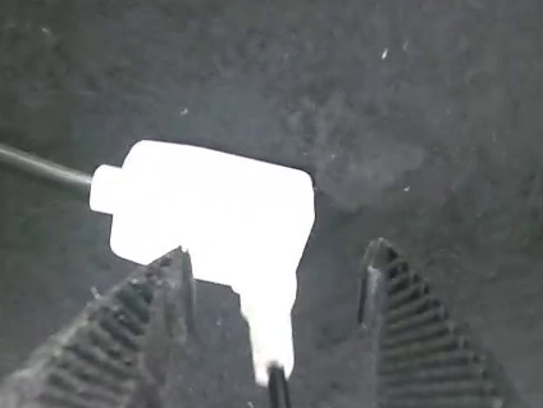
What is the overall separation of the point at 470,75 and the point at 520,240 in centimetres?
5.2

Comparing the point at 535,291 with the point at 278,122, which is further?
the point at 535,291

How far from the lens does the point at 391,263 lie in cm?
12.3

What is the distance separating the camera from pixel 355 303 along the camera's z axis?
0.18 metres

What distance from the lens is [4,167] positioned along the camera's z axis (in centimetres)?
15.4

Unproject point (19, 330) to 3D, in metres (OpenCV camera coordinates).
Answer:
(-0.077, 0.039, 0.176)

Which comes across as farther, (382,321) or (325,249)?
(325,249)

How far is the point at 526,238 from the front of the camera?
0.565 ft

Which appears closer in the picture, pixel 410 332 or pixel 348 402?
pixel 410 332

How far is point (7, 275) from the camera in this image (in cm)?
16.8

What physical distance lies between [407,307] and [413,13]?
7.5 cm

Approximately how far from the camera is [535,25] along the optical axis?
0.484 ft

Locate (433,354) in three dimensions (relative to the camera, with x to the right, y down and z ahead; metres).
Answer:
(0.026, 0.025, 0.098)

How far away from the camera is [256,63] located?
0.15 m

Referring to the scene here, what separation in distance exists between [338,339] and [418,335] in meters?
0.08

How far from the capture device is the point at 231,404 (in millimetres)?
192

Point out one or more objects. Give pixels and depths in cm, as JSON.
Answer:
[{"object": "white connector block", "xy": [208, 216], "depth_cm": 14.0}]

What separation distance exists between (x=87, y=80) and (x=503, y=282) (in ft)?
0.43
